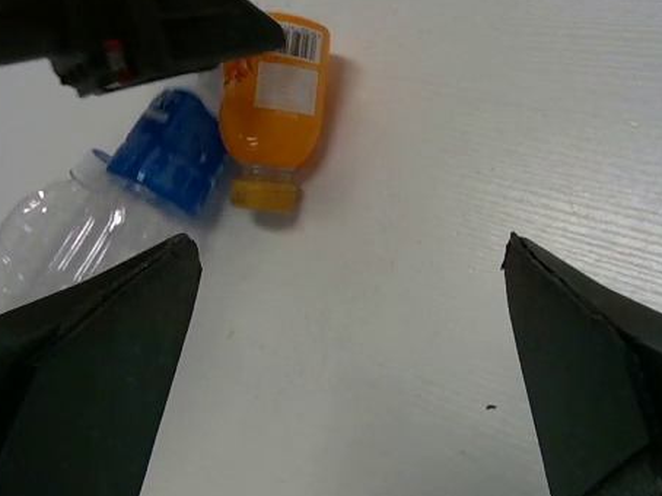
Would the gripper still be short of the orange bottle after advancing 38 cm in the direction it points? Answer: nope
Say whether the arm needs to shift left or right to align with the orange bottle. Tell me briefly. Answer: For the orange bottle, it's left.
